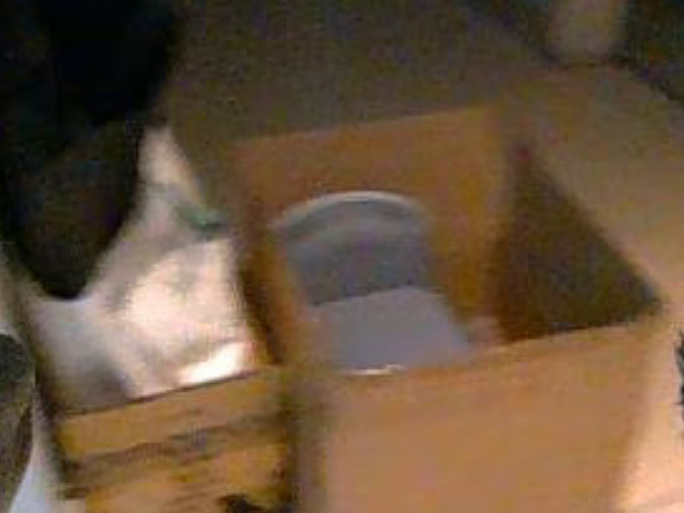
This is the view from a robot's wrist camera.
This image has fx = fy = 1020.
depth at the point at <350, 380>: 30 in
depth at the point at <391, 179>: 41 in
depth reading for the point at <466, 152>: 41 in
the point at <451, 486> camera range: 34 in
the point at <84, 426> depth value: 32 in
